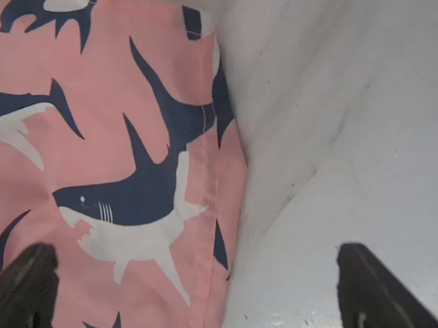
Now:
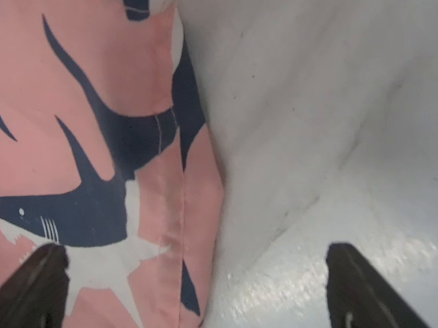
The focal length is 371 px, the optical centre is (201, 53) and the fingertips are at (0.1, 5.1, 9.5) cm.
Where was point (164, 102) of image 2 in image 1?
[209, 97]
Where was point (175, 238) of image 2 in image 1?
[211, 200]
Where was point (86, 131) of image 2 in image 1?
[147, 123]
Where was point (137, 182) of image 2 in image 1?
[188, 153]
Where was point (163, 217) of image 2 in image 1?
[204, 182]
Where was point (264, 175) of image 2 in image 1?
[277, 155]
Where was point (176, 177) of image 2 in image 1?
[214, 153]
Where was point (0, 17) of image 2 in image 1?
[90, 40]
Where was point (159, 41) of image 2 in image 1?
[207, 55]
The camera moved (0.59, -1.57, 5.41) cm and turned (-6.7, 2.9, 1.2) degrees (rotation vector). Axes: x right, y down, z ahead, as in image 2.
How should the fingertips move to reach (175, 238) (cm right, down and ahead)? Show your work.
In image 1: (211, 200)
Lens distortion: small
With the camera's turn undone = (211, 200) rotated by (6.7, -2.9, -1.2) degrees = (195, 152)
Shift in y = 152 - 238 = -86 px
Pixels from centre = 152 - 53 = 99 px
Depth = (focal length * move down - pixels from centre * move ahead) / shift = (371 * (-1.57) - 99 * 5.41) / (-86) = (-582.47 - 535.59) / (-86) = -1118.06 / (-86) = 13.0 cm
Right of the camera ~ -0.9 cm
Down from the camera ~ 6.1 cm
Offset = (right, down, depth) - fingertips = (-0.9, 6.1, 13.0) - (0.1, 5.1, 9.5) = (-1.0, 1.0, 3.5) cm
Between the fingers? no
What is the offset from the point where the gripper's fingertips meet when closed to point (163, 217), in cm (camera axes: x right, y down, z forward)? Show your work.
In image 1: (204, 182)
Lens distortion: small
With the camera's turn undone = (204, 182) rotated by (6.7, -2.9, -1.2) degrees = (188, 135)
Shift in y = 135 - 217 = -82 px
Pixels from centre = 135 - 53 = 82 px
Depth = (focal length * move down - pixels from centre * move ahead) / shift = (371 * (-1.57) - 82 * 5.41) / (-82) = (-582.47 - 443.62) / (-82) = -1026.09 / (-82) = 12.5 cm
Right of the camera ~ -1.3 cm
Down from the camera ~ 5.2 cm
Offset = (right, down, depth) - fingertips = (-1.3, 5.2, 12.5) - (0.1, 5.1, 9.5) = (-1.4, 0.1, 3.0) cm
Between the fingers? no
